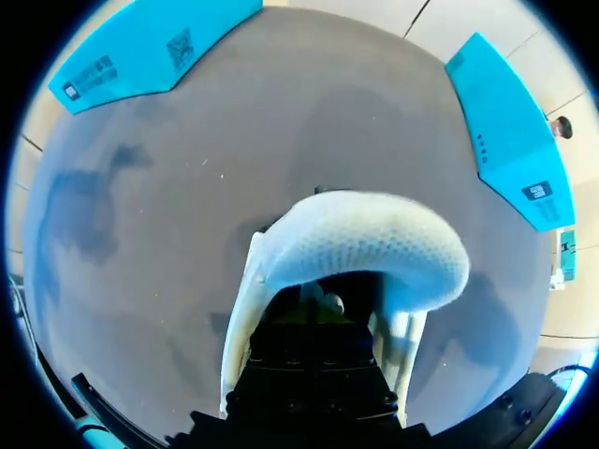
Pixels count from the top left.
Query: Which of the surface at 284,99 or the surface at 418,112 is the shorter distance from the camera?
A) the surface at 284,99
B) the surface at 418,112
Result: A
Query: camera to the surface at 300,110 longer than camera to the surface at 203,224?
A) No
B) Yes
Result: B
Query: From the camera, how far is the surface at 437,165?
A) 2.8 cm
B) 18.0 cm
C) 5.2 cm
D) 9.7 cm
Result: B
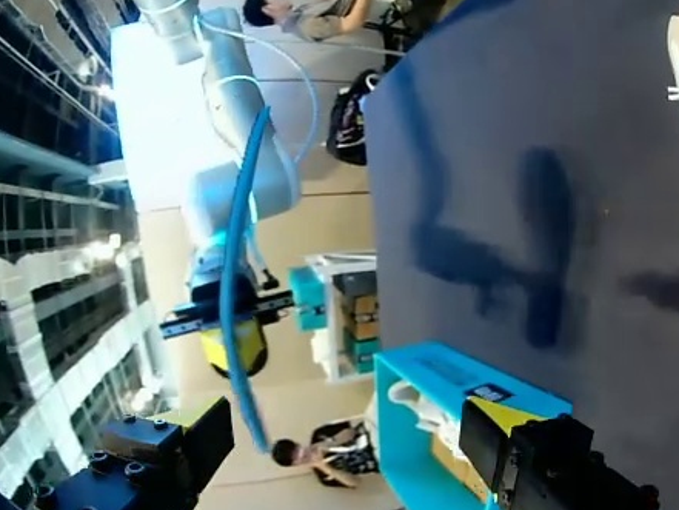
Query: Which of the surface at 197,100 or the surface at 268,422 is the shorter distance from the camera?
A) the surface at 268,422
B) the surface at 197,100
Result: B
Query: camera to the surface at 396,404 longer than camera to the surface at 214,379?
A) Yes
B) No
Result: B
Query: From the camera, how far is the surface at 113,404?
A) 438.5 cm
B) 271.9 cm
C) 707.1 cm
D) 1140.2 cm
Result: A
